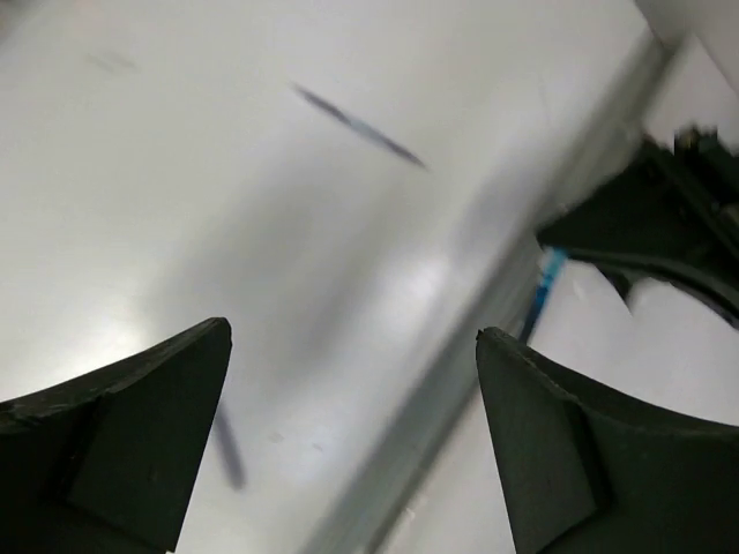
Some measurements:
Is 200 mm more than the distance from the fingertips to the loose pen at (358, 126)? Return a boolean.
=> false
